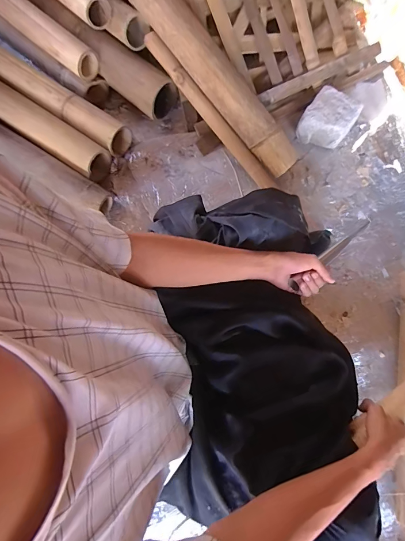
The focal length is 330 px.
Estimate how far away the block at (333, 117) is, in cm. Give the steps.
Edges: (343, 92), (310, 144)
Physical span ≈ 16.1 cm
Span in the image = √((343 - 310)² + (144 - 92)²) = 62 px
Distance = focal length · physical span / span in the image = 330 · 16.1 / 62 = 85.7 cm
